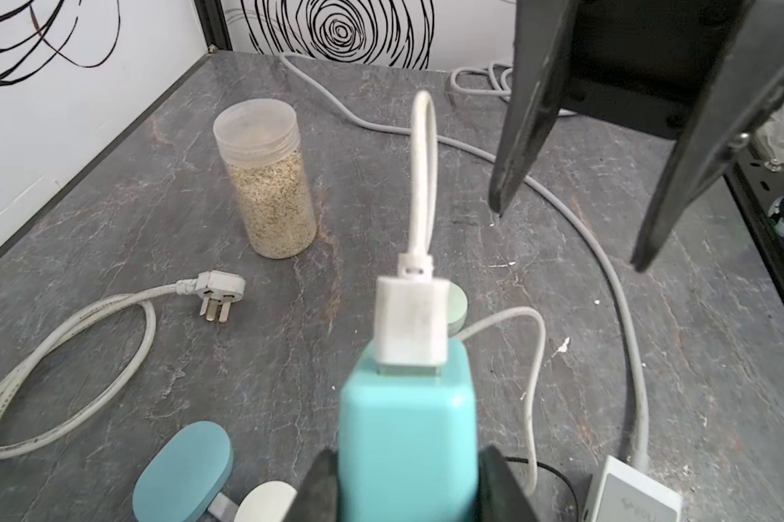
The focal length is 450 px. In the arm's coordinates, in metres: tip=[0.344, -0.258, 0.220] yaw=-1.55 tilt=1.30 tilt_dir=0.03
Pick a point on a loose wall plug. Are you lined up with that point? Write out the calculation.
Loose wall plug: at (218, 287)
Where the gripper would land if it went straight down: (407, 460)
Offset right in the image ≈ -0.155 m
Offset up in the image ≈ 0.191 m
Image right, in the arm's axes = (cos(yaw), sin(yaw)) = (cos(-1.55), sin(-1.55)) = (0.021, -1.000)
Image up, in the arm's axes = (-sin(yaw), cos(yaw)) = (1.000, 0.021)
Move = offset right × image right + offset up × image up = -0.155 × (0.021, -1.000) + 0.191 × (1.000, 0.021) = (0.188, 0.159) m
Target = tip + move = (0.344, -0.258) + (0.188, 0.159) = (0.532, -0.099) m
Length of the move = √(0.188² + 0.159²) = 0.246 m
Lined up (within 0.02 m)? 0.246 ≥ 0.02, so no
